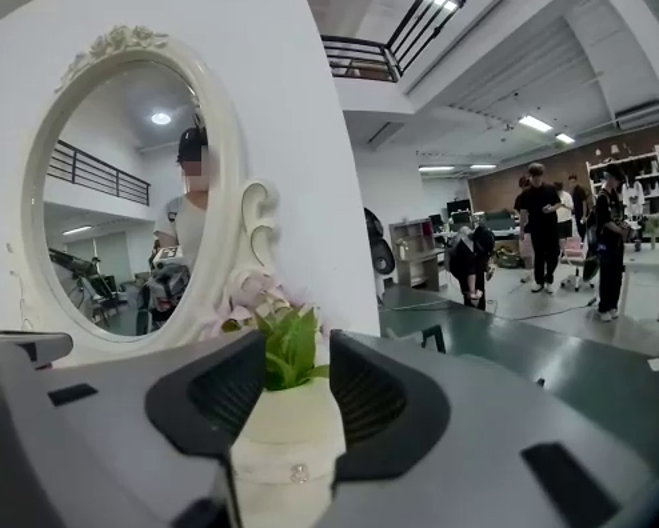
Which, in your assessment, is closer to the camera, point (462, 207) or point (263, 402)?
point (263, 402)

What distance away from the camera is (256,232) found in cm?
26.3

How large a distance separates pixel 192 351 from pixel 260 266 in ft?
0.68

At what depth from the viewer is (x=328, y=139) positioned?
32.4cm

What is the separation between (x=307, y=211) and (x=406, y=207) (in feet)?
12.48

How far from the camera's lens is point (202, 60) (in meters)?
0.20

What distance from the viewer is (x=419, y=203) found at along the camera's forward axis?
3.74 m

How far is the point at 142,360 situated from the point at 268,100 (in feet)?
1.25

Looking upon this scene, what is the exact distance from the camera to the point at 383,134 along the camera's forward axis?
2.87 m

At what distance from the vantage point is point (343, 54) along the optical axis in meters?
1.76

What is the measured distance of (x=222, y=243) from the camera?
24.8cm

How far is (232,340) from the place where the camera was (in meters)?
0.09

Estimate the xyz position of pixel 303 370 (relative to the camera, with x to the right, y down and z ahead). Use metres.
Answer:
(-0.025, 0.112, 0.204)

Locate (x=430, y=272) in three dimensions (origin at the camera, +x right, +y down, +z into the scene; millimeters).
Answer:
(1857, 190, 3646)

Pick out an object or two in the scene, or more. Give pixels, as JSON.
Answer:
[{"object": "small shiny knob", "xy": [296, 472]}]

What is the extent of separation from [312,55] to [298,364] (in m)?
0.55

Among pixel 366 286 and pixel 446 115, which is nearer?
pixel 366 286

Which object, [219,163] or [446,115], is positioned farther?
[446,115]
